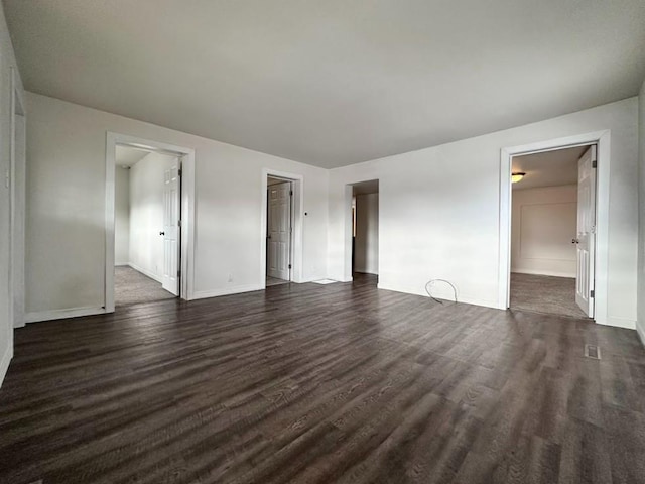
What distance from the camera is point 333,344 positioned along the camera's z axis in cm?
255

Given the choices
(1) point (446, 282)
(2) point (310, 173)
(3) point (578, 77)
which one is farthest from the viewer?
(2) point (310, 173)

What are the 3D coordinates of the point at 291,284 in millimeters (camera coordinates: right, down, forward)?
(-621, 866, 5609)

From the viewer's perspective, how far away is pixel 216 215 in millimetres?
4523

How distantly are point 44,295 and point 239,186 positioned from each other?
9.33 feet

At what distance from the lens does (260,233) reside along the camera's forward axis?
5.08 m

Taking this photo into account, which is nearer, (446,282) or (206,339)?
(206,339)

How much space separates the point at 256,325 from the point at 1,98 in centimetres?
266

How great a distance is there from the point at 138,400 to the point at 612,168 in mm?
4955

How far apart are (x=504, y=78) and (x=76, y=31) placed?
3540 mm

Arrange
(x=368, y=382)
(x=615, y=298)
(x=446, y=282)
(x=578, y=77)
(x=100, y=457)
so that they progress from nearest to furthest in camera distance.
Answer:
(x=100, y=457) < (x=368, y=382) < (x=578, y=77) < (x=615, y=298) < (x=446, y=282)

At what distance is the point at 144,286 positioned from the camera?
16.6 ft

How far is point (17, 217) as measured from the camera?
2.82 meters

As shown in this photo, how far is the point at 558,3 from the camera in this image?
5.73 ft

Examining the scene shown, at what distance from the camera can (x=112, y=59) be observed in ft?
7.82

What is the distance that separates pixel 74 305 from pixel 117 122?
7.60 feet

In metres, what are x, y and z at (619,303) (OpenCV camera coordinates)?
(3.34, 0.69, 3.12)

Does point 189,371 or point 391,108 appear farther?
point 391,108

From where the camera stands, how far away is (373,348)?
2469 millimetres

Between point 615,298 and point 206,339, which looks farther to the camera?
point 615,298

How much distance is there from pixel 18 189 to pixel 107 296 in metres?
1.45

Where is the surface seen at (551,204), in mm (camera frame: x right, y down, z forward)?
(6008, -990, 7273)

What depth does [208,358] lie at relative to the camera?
7.38ft
